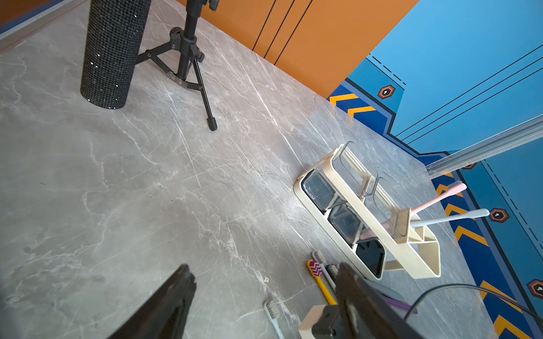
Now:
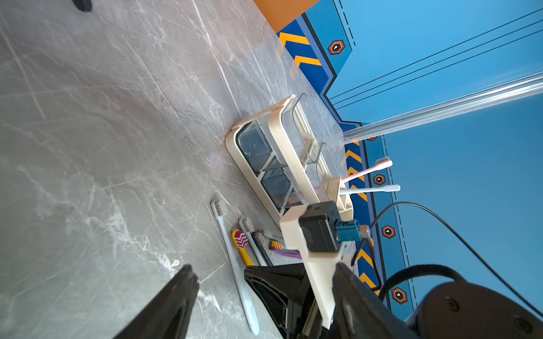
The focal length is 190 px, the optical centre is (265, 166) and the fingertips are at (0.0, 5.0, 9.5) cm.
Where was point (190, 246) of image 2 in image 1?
[275, 268]
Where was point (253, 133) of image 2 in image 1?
[316, 179]
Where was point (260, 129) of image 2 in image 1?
[321, 175]
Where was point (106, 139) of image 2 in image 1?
[225, 194]
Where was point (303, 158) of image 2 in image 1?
[361, 192]
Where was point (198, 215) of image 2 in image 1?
[279, 245]
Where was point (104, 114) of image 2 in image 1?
[223, 180]
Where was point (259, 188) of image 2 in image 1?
[327, 225]
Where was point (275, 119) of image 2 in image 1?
[327, 165]
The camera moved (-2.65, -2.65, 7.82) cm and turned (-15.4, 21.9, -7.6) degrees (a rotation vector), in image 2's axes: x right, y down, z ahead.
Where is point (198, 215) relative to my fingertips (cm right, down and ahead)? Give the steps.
Same point in image 1: (279, 245)
Lens distortion: small, but non-square pixels can throw off triangulation
Estimated depth ≈ 22.7 cm
Right of the camera ≈ -8.0 cm
Down from the camera ≈ 5.5 cm
From the fingertips = (right, down, depth) - fingertips = (-8.0, 5.5, 22.7) - (0.0, 5.0, 9.5) = (-8.0, 0.5, 13.2) cm
Between the fingers? no
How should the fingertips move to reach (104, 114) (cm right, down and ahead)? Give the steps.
Same point in image 1: (223, 180)
Lens distortion: small
Corrected for the turn = (223, 180) rotated by (15.4, -21.9, 7.6) degrees = (135, 113)
Parallax in x = 135 - 104 = 31 px
Pixels from centre = 135 - 265 = -130 px
Depth = (focal length · move right - pixels from centre · move ahead) / parallax = (190 · (-2.65) - (-130) · 7.82) / 31 = (-503.5 - (-1016.6)) / 31 = 513.1 / 31 = 16.6 cm
Right of the camera ≈ -14.1 cm
Down from the camera ≈ -4.2 cm
From the fingertips = (right, down, depth) - fingertips = (-14.1, -4.2, 16.6) - (0.0, 5.0, 9.5) = (-14.1, -9.2, 7.1) cm
Between the fingers? no
